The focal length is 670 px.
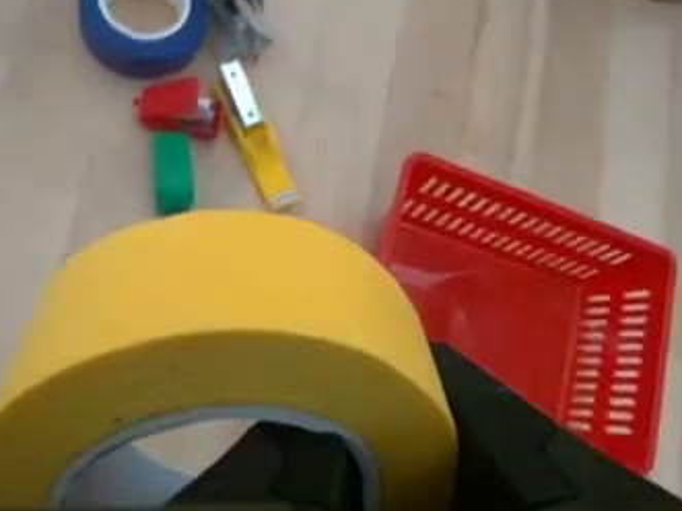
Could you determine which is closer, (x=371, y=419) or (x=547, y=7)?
(x=371, y=419)

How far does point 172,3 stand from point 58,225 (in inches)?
5.01

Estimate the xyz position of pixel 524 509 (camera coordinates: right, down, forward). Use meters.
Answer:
(0.017, 0.024, 0.062)

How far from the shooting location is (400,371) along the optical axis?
7.1cm

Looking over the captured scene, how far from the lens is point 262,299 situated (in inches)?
2.73

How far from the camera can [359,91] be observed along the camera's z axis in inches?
14.44

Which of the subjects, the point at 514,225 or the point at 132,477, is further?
the point at 514,225

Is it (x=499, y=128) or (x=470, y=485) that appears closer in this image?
(x=470, y=485)

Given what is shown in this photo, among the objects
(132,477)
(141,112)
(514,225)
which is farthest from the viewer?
(514,225)

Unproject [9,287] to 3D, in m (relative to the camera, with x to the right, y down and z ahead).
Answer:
(-0.147, 0.014, 0.292)

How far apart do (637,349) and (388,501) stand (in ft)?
0.980

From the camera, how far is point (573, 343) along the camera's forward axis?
0.374 m

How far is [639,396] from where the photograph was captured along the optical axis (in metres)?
0.329

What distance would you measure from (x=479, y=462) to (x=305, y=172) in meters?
0.284

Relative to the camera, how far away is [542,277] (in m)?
0.378

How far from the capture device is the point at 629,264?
1.155 feet

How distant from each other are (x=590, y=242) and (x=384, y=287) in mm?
284

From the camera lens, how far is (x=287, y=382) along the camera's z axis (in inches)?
2.68

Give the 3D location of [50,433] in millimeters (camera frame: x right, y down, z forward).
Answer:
(-30, 18, 68)

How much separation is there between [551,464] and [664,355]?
0.972 ft

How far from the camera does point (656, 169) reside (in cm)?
42.1

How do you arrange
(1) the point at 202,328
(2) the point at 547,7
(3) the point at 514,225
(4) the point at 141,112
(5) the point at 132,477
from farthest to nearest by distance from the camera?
(2) the point at 547,7 > (3) the point at 514,225 > (4) the point at 141,112 > (5) the point at 132,477 > (1) the point at 202,328

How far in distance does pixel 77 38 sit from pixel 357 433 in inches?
12.22
